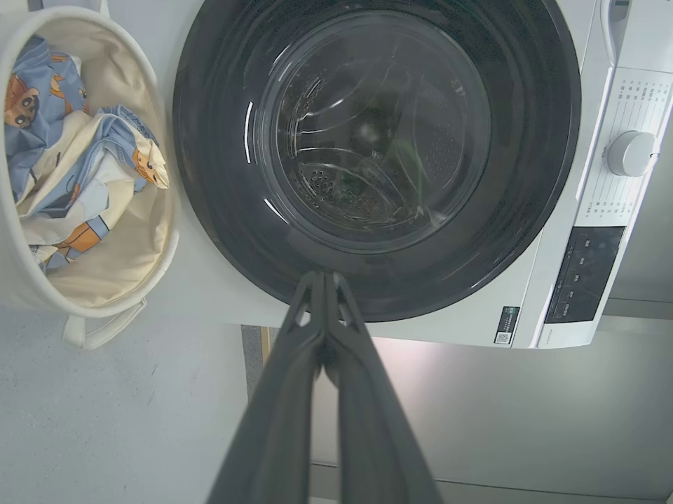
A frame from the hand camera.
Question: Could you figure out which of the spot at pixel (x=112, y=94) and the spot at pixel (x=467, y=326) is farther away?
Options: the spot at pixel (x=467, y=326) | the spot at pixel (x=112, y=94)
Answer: the spot at pixel (x=467, y=326)

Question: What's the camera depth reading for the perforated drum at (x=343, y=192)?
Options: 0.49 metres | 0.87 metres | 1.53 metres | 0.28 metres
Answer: 0.49 metres

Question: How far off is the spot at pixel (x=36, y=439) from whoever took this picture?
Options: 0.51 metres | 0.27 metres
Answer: 0.51 metres

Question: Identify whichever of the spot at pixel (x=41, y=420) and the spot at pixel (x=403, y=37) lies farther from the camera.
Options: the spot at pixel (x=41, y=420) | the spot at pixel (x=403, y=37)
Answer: the spot at pixel (x=41, y=420)

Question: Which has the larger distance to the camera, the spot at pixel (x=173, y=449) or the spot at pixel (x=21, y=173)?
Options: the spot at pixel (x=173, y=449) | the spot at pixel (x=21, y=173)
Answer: the spot at pixel (x=173, y=449)

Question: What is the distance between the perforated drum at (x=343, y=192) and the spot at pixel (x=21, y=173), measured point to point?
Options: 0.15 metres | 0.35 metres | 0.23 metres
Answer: 0.35 metres

